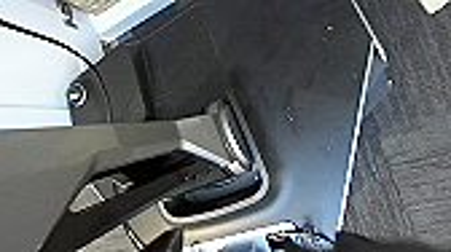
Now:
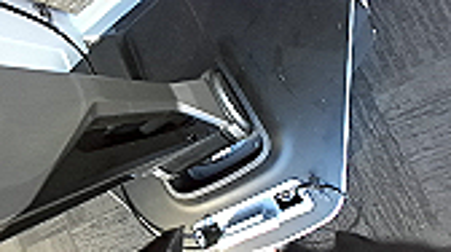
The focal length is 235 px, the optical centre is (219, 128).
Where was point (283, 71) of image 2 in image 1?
[292, 111]
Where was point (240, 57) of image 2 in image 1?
[251, 90]
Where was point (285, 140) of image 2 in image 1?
[285, 181]
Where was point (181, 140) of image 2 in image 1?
[178, 183]
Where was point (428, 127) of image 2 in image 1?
[432, 179]
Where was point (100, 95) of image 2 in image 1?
[103, 145]
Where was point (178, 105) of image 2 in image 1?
[181, 143]
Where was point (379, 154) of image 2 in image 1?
[379, 198]
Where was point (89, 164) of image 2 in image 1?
[80, 227]
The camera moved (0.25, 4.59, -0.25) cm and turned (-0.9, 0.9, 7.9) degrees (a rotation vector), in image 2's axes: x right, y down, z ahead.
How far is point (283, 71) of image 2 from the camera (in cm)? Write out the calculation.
Same point in image 1: (292, 111)
Lens distortion: small
With the camera's turn undone = (292, 111) rotated by (0.9, -0.9, -7.9) degrees = (285, 98)
Disparity in y = 98 - 71 = 27 px
Pixels from centre = 98 - 128 = -30 px
Depth = (focal length · move down - pixels from centre · move ahead) / disparity = (235 · 4.59 - (-30) · (-0.25)) / 27 = (1078.65 - 7.5) / 27 = 1071.15 / 27 = 39.7 cm
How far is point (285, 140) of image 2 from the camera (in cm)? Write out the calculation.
Same point in image 1: (285, 181)
Lens distortion: small
With the camera's turn undone = (285, 181) rotated by (0.9, -0.9, -7.9) degrees = (287, 168)
Disparity in y = 168 - 140 = 28 px
Pixels from centre = 168 - 128 = 40 px
Depth = (focal length · move down - pixels from centre · move ahead) / disparity = (235 · 4.59 - 40 · (-0.25)) / 28 = (1078.65 - (-10)) / 28 = 1088.65 / 28 = 38.9 cm
